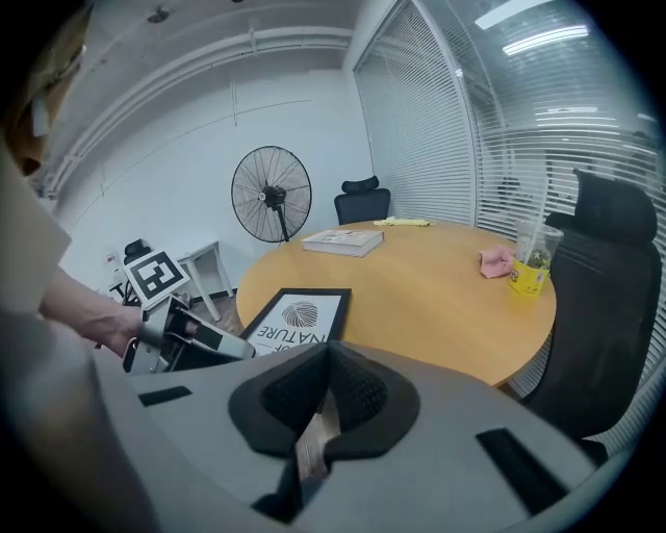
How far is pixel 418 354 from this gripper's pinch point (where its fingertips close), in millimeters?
137

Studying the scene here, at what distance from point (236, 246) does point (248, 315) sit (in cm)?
179.1

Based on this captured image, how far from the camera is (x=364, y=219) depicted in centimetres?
139.5

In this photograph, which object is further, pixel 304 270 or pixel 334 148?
pixel 334 148

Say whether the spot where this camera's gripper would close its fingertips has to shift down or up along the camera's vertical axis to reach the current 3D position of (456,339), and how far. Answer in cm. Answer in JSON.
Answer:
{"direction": "down", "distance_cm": 4.8}

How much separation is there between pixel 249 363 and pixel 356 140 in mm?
1977

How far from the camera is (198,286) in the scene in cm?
125.3

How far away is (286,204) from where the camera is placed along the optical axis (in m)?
1.251

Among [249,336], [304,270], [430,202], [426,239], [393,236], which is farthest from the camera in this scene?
[430,202]

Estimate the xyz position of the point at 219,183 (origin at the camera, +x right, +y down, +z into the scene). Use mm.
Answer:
(-1291, -907, 1465)

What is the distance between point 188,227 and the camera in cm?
154.2

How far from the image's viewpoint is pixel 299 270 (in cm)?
44.1

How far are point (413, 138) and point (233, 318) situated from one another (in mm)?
2239

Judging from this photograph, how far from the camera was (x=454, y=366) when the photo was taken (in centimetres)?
13.2

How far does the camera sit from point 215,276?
1785mm

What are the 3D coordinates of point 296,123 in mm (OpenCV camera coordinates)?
(-393, -1536, 1375)

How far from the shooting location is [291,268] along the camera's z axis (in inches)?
18.42

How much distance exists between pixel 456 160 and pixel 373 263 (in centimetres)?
82.3

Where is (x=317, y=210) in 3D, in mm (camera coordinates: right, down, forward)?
(-154, -579, 1695)

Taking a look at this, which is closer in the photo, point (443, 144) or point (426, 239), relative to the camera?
point (426, 239)

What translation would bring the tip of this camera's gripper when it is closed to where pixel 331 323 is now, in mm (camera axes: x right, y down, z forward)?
(6, 37, 119)

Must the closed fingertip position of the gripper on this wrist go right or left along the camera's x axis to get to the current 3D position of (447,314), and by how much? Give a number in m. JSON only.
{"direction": "right", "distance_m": 0.185}

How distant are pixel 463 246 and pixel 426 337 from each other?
415mm

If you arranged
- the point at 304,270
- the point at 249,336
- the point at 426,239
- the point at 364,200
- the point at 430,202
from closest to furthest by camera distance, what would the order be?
1. the point at 249,336
2. the point at 304,270
3. the point at 426,239
4. the point at 430,202
5. the point at 364,200

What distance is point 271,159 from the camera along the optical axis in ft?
3.518

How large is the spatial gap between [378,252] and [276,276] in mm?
311

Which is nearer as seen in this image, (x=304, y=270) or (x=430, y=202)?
(x=304, y=270)
